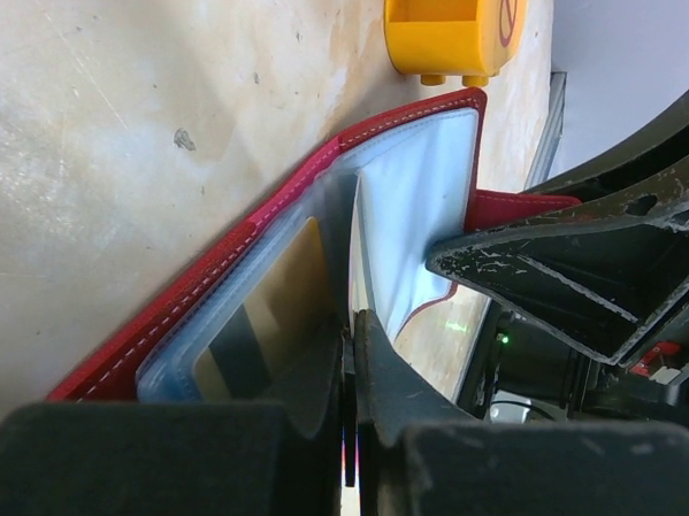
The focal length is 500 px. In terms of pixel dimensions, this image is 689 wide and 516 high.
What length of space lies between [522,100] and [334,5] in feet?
0.940

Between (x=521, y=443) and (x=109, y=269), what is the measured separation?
0.260 ft

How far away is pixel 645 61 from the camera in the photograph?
485 millimetres

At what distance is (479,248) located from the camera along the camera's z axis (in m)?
0.187

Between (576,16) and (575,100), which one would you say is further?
(575,100)

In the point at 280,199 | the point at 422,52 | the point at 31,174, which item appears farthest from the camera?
the point at 422,52

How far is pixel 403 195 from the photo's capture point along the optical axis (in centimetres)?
17.4

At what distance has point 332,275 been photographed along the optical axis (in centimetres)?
16.3

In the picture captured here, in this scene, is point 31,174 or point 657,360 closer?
point 31,174

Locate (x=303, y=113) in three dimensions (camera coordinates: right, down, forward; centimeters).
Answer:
(-1.1, -3.8, 13.1)

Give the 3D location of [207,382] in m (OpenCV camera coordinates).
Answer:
(-0.029, 0.027, 0.107)

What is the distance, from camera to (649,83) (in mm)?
500

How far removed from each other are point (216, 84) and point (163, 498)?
9.0 centimetres

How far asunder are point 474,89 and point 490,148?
0.161 m

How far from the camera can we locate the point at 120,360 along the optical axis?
9.2 centimetres

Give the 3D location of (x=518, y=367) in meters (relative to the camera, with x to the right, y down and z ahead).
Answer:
(0.138, 0.087, 0.393)

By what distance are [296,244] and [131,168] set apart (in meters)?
0.056

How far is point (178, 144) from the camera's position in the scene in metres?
0.098

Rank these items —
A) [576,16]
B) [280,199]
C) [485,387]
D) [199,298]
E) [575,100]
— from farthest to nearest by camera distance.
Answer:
1. [575,100]
2. [576,16]
3. [485,387]
4. [280,199]
5. [199,298]

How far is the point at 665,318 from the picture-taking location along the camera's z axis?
6.55 inches

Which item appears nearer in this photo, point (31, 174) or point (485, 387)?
point (31, 174)

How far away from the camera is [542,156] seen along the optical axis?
51.6 centimetres

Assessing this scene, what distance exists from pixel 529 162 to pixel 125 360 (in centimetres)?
43.0
